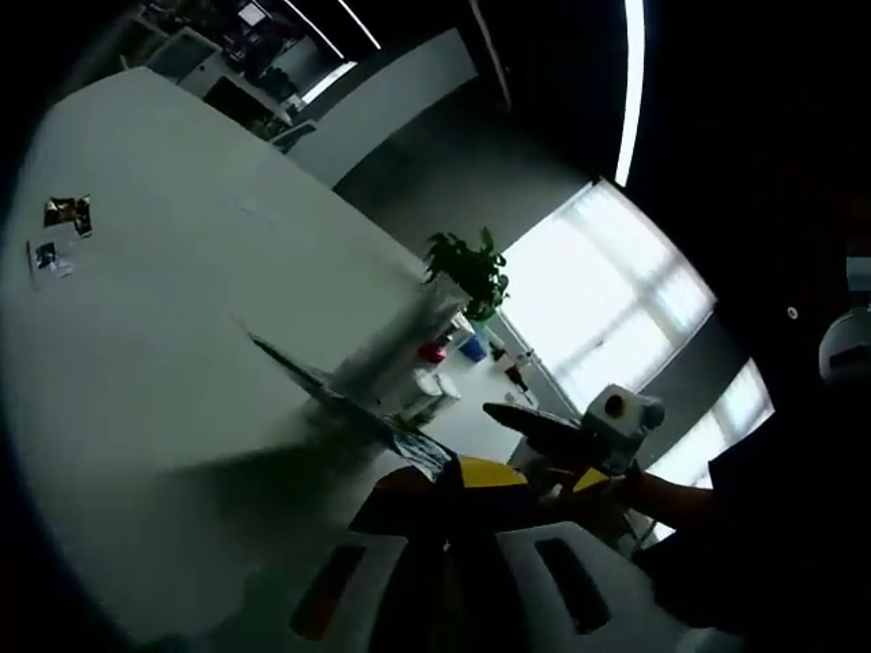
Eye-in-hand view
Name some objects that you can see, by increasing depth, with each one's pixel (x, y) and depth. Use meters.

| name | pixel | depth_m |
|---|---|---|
| red object | [430, 353] | 0.263 |
| blue cup | [472, 348] | 0.993 |
| green potted plant | [478, 272] | 1.061 |
| window | [599, 294] | 2.328 |

